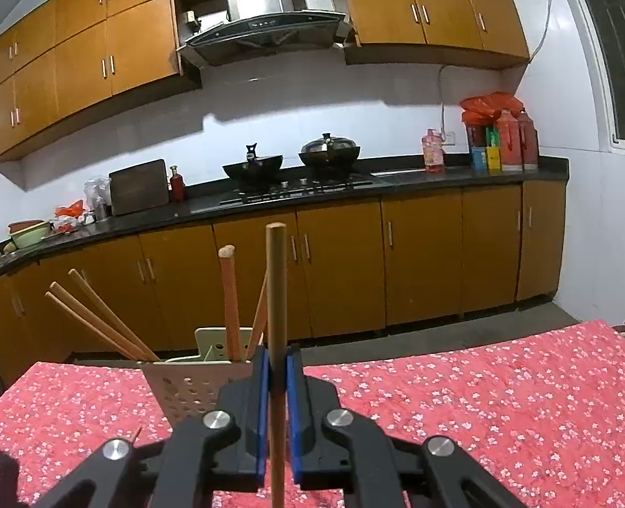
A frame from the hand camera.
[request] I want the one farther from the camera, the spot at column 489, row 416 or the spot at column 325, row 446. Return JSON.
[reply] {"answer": "spot at column 489, row 416"}
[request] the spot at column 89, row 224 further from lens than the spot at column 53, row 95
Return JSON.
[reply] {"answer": true}
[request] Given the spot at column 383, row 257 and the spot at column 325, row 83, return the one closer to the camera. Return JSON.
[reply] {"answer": "spot at column 383, row 257"}
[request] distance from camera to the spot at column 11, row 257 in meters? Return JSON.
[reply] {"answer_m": 1.30}
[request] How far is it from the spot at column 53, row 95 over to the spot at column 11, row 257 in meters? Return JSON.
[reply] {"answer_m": 1.02}
